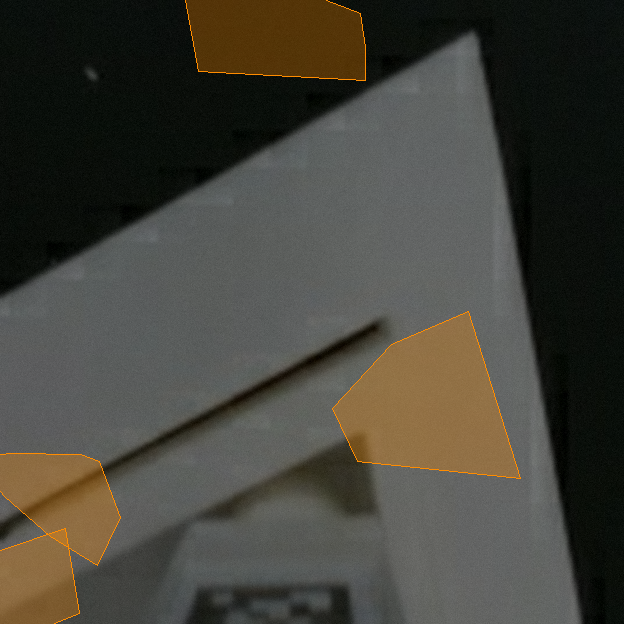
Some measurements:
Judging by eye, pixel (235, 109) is 5.8 inches from the camera.
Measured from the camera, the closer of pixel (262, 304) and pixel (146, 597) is pixel (262, 304).
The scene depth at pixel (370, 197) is 4.6 inches.
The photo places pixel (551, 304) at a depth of 5.8 inches.
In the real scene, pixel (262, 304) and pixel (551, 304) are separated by 2.4 inches, point to point.
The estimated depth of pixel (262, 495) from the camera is 5.0 inches.
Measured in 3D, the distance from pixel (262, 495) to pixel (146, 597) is 1.3 inches.
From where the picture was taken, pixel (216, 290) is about 4.6 inches away.
